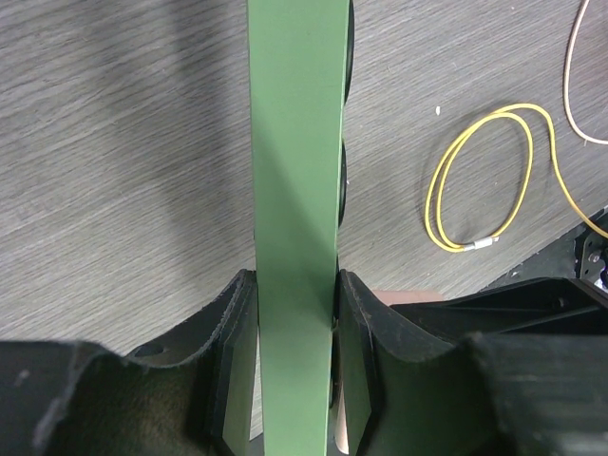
which one closer to camera, pixel (216, 66) or pixel (389, 151)?
Answer:
Pixel (216, 66).
As seen in the photo, which lies farther from the camera: pixel (426, 132) or pixel (49, 252)?
Answer:
Pixel (426, 132).
Camera-wise, pixel (414, 66) or pixel (188, 57), which is closer?
Answer:
Pixel (188, 57).
depth of pixel (45, 283)
Roughly is fine.
Answer:
19 cm.
If you stretched a string from pixel (216, 66) straight to pixel (389, 151), how long would it be? Roughly is fine.
Answer:
12 cm.
I'm wondering how far pixel (188, 57) is from pixel (49, 252). Roughly is fine.
Answer:
12 cm.
